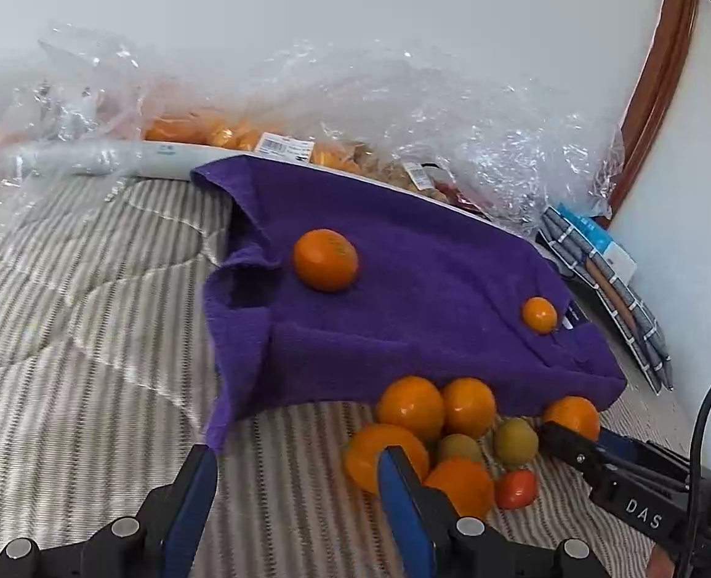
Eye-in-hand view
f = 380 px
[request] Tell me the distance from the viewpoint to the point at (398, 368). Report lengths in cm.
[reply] Roughly 17.6 centimetres.
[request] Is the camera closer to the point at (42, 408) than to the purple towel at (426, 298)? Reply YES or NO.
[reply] YES
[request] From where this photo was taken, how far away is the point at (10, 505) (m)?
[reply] Looks like 0.078 metres.
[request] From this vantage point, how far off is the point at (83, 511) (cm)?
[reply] Looks like 9.3 centimetres.
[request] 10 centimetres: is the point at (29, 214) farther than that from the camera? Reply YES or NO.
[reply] YES
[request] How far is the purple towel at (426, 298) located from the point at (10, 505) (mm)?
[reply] Estimated: 280 millimetres.
